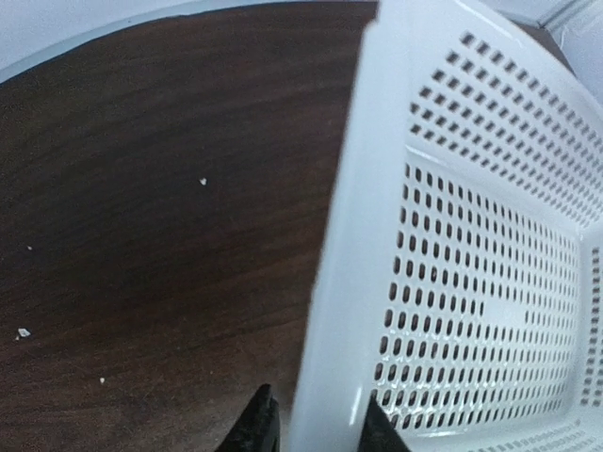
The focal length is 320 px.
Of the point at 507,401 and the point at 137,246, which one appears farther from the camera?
the point at 507,401

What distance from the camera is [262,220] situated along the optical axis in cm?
17.2

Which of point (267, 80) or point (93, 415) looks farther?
point (267, 80)

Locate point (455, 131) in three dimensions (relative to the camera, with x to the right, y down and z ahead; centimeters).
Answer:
(8.9, -6.3, 17.2)

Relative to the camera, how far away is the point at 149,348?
0.143m

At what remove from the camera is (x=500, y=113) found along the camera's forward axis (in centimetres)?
15.4

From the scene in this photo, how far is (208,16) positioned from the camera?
186mm

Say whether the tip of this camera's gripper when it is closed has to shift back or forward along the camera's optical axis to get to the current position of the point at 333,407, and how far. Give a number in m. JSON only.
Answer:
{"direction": "back", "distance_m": 0.027}

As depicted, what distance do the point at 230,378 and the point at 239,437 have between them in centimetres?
9.7

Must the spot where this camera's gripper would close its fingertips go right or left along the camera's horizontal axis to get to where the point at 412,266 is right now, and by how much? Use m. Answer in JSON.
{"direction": "right", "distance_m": 0.059}

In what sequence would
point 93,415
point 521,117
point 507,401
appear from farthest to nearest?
1. point 507,401
2. point 521,117
3. point 93,415

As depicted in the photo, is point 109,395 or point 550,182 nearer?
point 109,395

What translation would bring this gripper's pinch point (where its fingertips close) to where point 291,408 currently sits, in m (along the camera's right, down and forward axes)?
(-0.011, 0.043, 0.065)

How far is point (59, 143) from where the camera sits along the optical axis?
0.144m

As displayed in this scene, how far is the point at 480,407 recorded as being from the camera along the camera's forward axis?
171 mm

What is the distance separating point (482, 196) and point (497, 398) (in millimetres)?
147

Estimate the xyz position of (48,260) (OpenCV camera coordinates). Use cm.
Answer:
(-14.3, 1.4, 13.3)

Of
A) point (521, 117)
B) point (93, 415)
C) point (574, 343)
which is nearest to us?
point (93, 415)

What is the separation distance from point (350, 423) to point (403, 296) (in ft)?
0.375

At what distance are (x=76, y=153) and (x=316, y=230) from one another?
0.494 ft

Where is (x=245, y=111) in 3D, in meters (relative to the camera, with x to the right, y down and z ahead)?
(-0.039, -0.076, 0.181)

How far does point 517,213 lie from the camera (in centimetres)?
21.2

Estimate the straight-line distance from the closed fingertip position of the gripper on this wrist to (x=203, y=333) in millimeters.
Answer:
82

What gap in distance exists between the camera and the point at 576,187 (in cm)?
19.0

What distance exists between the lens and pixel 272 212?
17.5 centimetres

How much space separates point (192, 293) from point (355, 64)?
19.3 cm
